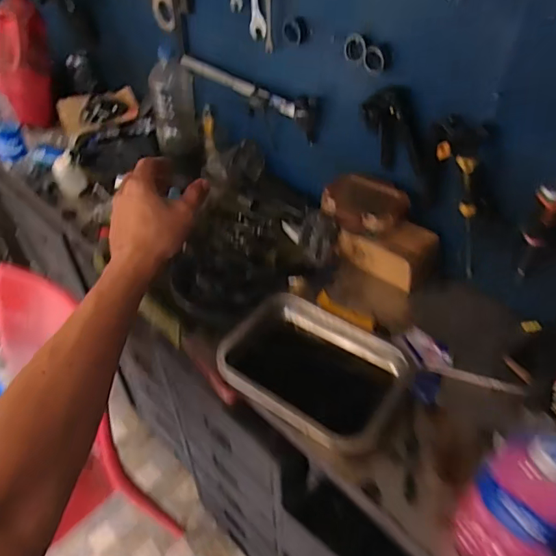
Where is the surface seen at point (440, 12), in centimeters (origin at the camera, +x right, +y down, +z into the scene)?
(21.5, -35.2, 63.8)

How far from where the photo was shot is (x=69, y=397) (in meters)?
0.359

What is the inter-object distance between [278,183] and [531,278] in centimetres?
53.0

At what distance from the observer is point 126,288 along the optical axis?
42.5 centimetres

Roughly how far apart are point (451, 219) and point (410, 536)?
47.4 cm

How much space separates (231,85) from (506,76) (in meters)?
0.554

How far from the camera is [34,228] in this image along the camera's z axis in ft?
5.283

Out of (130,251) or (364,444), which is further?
(364,444)

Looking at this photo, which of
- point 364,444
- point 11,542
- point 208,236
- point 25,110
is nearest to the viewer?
point 11,542

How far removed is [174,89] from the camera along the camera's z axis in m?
0.968

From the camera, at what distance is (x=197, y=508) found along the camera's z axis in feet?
4.763

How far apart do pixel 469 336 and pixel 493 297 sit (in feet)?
0.262

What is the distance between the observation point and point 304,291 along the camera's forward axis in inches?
33.30

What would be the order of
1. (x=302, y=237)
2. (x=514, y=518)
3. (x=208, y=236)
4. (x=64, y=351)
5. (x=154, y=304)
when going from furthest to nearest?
(x=208, y=236), (x=302, y=237), (x=154, y=304), (x=514, y=518), (x=64, y=351)

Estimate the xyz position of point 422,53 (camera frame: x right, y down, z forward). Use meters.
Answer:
(0.205, -0.318, 0.684)

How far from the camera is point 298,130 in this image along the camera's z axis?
0.942 metres

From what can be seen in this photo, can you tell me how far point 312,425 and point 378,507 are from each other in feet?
0.415

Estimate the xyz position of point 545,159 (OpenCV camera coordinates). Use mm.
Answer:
(354, -157, 637)

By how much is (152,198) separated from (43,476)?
270 millimetres

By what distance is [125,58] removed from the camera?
127.9 cm

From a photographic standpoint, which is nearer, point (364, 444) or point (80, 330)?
point (80, 330)

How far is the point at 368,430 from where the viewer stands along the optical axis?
0.641 m
